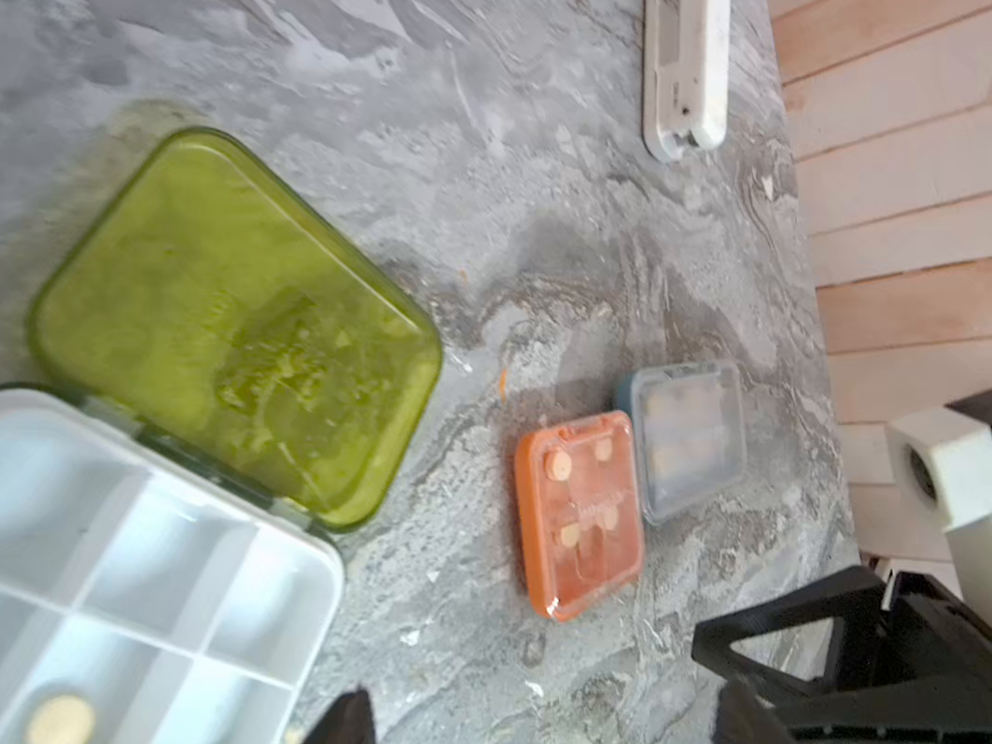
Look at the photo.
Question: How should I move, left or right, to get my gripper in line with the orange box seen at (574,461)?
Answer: Right.

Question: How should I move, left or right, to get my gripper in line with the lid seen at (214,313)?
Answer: Left.

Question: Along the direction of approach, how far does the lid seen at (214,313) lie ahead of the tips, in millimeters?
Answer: 89 mm.

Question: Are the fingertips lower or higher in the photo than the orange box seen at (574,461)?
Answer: Lower.

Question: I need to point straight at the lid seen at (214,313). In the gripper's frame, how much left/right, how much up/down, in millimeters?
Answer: Left by 86 mm / up by 23 mm.

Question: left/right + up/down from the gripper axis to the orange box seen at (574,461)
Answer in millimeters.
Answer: Right by 12 mm / down by 58 mm.

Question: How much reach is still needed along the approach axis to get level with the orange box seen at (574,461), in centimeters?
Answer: 14 cm.

